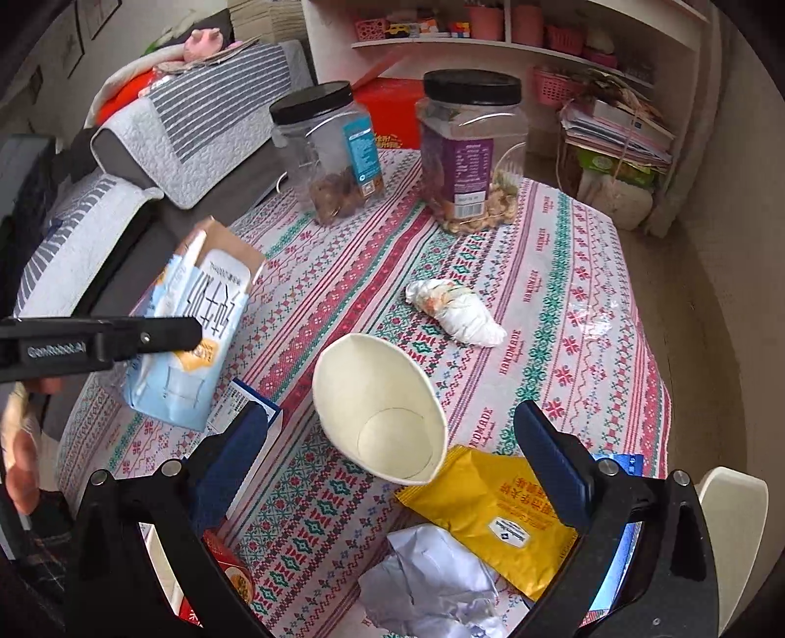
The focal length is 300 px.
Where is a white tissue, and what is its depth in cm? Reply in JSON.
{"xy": [454, 304], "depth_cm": 23.2}
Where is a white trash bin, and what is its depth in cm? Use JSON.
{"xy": [380, 390], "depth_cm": 15.9}
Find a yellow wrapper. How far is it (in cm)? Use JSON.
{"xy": [486, 499], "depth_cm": 15.1}
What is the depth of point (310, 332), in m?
0.265
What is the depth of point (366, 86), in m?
0.766
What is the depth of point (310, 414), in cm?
22.0
